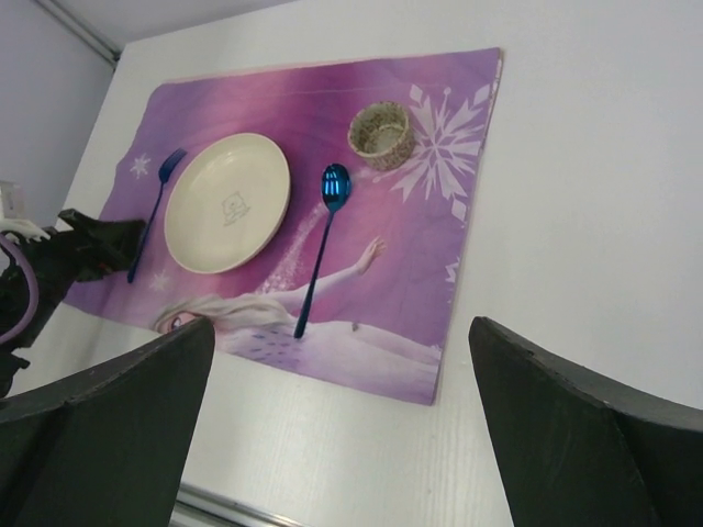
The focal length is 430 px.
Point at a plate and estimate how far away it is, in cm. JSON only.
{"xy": [227, 203], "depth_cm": 57.9}
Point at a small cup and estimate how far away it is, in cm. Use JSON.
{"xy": [381, 139], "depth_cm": 51.4}
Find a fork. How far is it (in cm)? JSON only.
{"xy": [167, 169], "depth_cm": 65.5}
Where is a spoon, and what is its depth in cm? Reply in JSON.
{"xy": [335, 178], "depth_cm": 49.9}
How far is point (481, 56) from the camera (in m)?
0.498
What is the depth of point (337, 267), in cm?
48.3
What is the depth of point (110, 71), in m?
0.877
